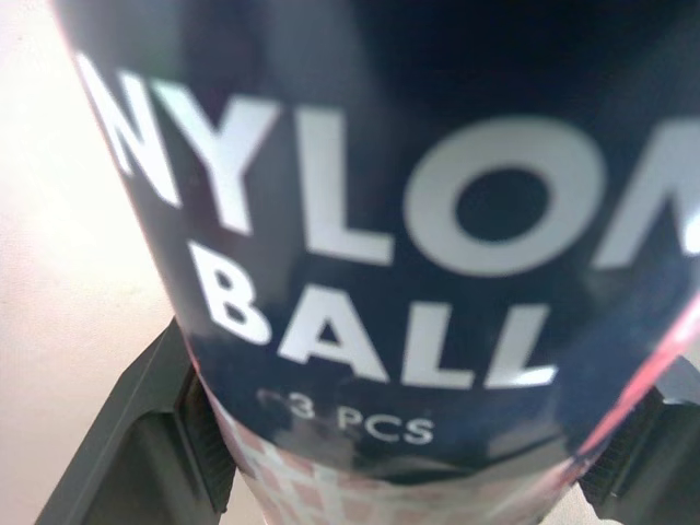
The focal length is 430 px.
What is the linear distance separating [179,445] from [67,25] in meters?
0.053

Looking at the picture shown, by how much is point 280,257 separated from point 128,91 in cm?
2.1

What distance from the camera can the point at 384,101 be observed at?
0.109 feet

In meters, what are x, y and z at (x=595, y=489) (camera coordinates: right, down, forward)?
(0.037, 0.035, 0.065)

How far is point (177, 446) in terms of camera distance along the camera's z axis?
0.060 m

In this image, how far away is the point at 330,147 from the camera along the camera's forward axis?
0.036 metres

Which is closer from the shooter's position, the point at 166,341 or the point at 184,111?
the point at 184,111

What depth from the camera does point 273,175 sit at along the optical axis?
0.038 m

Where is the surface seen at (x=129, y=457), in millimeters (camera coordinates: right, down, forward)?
(-29, 26, 56)

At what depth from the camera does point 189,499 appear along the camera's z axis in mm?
64

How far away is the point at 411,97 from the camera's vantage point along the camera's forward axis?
0.108 ft

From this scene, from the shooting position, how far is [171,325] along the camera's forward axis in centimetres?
6.9

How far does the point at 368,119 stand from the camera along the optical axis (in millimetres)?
34

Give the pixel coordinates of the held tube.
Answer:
(383,219)

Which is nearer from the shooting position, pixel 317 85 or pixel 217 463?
pixel 317 85

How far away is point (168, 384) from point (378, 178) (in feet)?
0.144

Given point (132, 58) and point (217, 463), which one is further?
point (217, 463)

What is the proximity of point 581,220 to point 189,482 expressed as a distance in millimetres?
63
